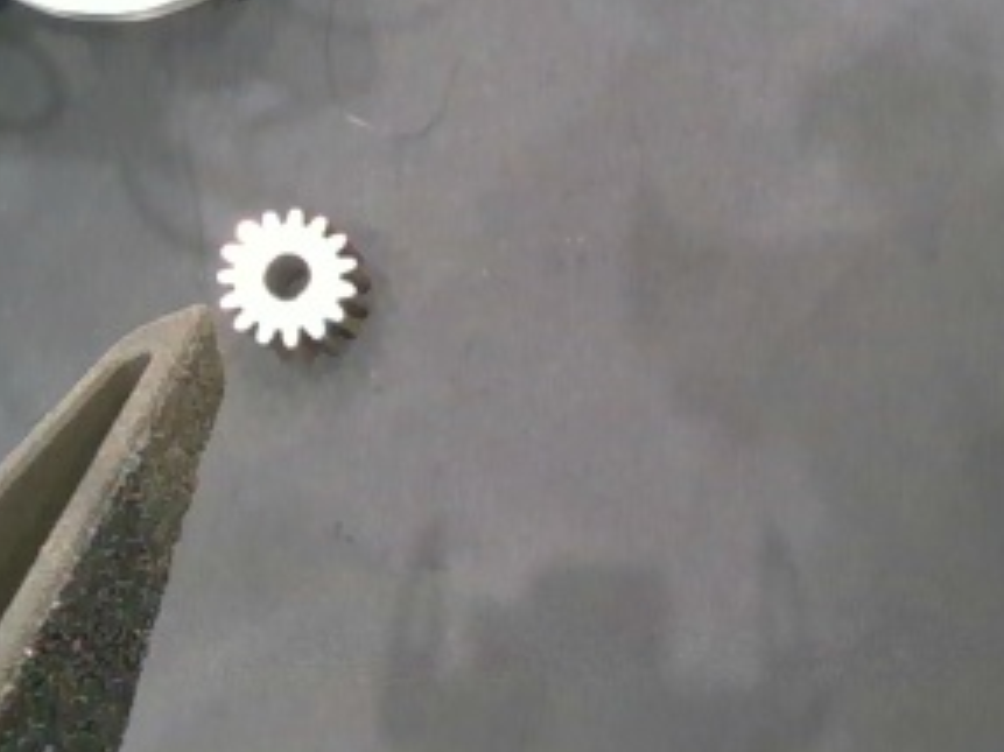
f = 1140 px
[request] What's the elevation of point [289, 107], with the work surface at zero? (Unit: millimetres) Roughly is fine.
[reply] 0 mm
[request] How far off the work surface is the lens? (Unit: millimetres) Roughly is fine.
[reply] 355 mm
